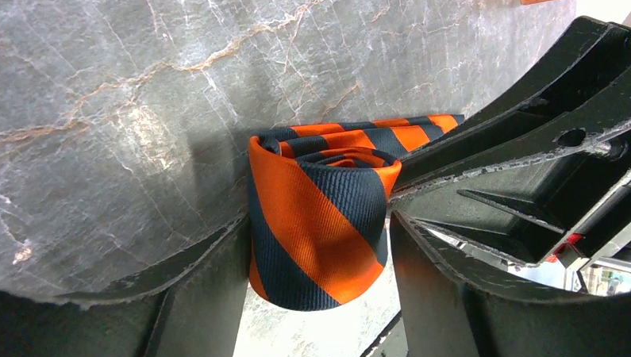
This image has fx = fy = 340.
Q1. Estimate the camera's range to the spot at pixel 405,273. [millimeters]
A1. 118 mm.

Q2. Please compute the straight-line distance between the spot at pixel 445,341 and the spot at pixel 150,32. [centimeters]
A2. Close to 12.8 cm.

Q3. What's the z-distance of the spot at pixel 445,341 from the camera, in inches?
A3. 3.2 in, roughly.

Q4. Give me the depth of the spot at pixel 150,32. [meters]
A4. Estimated at 0.115 m.

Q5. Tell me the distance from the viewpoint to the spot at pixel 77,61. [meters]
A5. That's 0.103 m.

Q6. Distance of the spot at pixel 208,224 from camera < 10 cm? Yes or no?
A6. no

